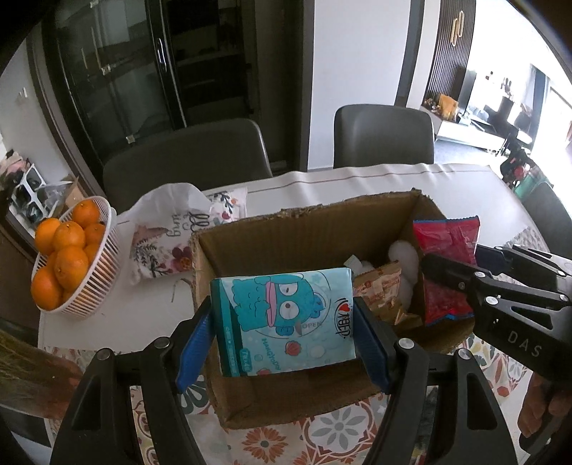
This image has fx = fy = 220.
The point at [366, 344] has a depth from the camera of 8 centimeters.
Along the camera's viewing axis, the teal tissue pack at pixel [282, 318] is 10 centimeters out.
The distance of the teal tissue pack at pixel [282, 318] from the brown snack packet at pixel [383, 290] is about 13 centimeters.
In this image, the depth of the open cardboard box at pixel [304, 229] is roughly 19 centimeters.
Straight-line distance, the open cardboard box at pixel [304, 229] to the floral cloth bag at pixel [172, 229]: 20 centimeters.
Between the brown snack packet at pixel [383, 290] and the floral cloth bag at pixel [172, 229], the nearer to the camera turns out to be the brown snack packet.
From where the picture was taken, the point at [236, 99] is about 118 centimeters away.
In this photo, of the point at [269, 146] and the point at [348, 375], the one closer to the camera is the point at [348, 375].
